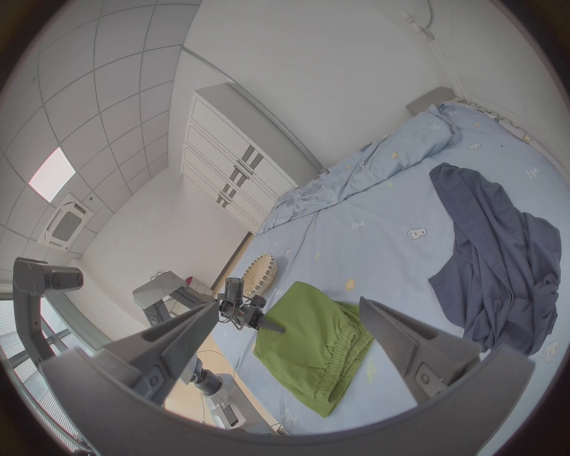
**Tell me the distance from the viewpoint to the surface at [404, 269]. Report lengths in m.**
0.310 m

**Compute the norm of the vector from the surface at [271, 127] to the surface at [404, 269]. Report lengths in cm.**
182.5 cm

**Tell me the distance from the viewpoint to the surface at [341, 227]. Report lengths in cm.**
62.0 cm

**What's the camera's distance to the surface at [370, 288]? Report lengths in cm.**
34.9 cm

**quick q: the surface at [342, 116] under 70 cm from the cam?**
nope

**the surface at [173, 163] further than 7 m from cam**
nope

